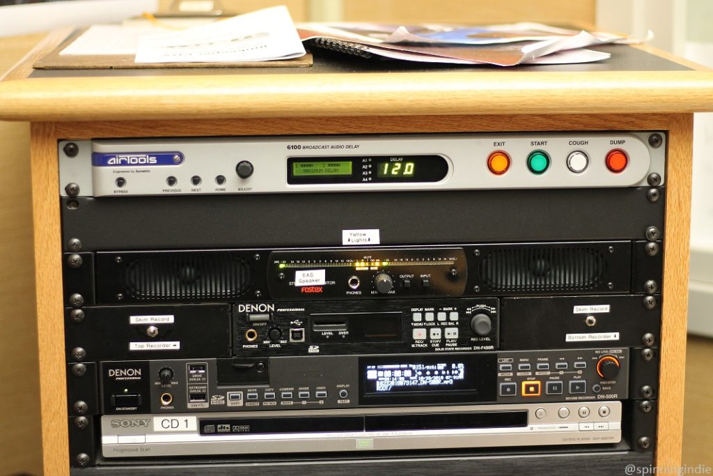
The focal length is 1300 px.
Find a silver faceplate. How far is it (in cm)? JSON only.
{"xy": [366, 145], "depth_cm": 103.8}
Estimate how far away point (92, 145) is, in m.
1.026
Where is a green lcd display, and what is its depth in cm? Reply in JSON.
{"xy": [322, 169], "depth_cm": 104.5}
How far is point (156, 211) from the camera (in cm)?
104.4
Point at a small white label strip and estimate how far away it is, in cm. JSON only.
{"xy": [592, 336], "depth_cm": 108.4}
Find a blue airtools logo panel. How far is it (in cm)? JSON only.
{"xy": [137, 159], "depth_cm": 102.9}
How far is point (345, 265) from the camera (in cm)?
106.1
